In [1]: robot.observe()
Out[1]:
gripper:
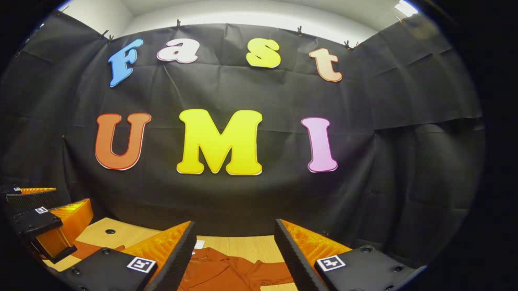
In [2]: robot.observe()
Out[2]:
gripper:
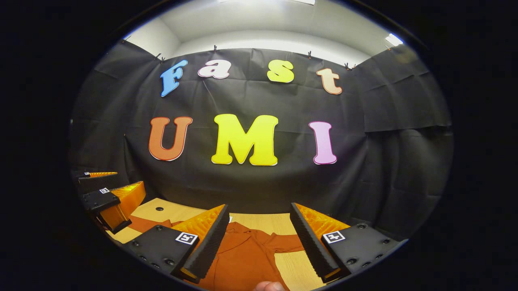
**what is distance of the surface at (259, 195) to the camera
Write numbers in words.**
Seventy centimetres

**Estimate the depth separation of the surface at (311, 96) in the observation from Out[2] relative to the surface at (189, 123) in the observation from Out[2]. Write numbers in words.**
Eleven centimetres

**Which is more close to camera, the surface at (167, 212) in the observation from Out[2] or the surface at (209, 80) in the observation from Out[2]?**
The surface at (167, 212) in the observation from Out[2]

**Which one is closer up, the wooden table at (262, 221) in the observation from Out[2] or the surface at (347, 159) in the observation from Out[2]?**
The wooden table at (262, 221) in the observation from Out[2]

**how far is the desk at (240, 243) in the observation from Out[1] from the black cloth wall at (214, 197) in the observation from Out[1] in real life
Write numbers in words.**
Twenty-seven centimetres

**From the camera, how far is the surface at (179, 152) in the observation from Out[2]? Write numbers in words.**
Sixty-six centimetres

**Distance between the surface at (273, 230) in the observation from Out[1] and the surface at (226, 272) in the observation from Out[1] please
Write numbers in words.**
Thirty-eight centimetres

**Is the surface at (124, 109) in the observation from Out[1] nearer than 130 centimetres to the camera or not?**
Yep

